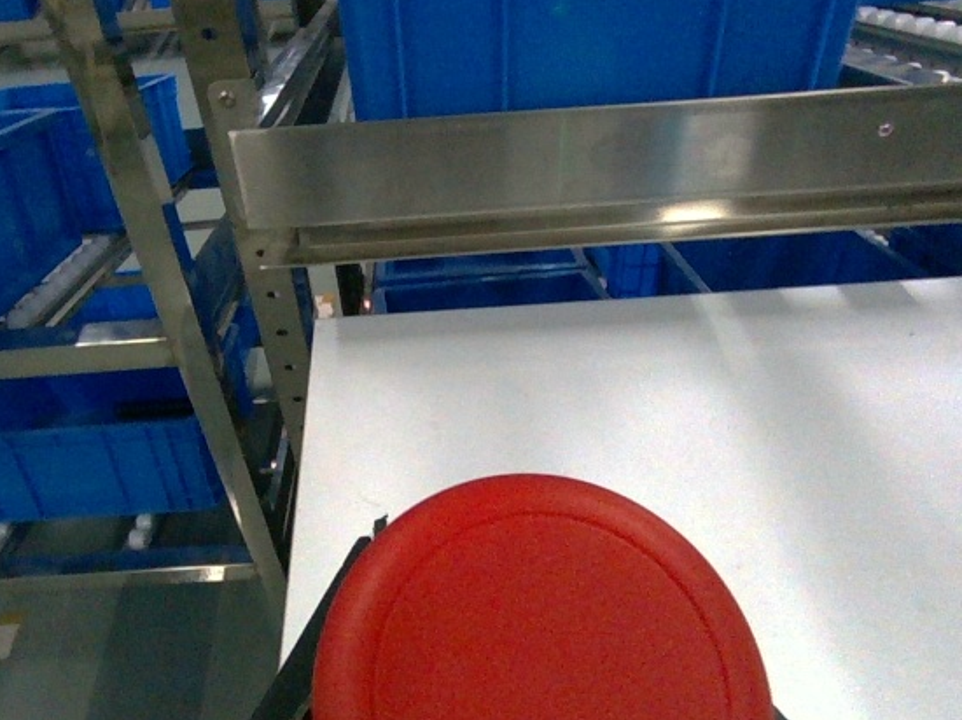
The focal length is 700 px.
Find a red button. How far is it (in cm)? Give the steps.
Position in the image: (543, 643)
Opposite edges: (319, 642), (756, 642)
Size in the image = 756 − 319 = 437 px
Real size ≈ 4.0 cm
Distance = focal length × real size ÷ size in the image = 700 × 4.0 ÷ 437 = 6.4 cm
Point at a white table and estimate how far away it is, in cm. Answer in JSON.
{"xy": [683, 390], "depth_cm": 52.5}
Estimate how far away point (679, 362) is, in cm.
54.7
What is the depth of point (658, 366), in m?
0.546
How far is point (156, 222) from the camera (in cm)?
61.9
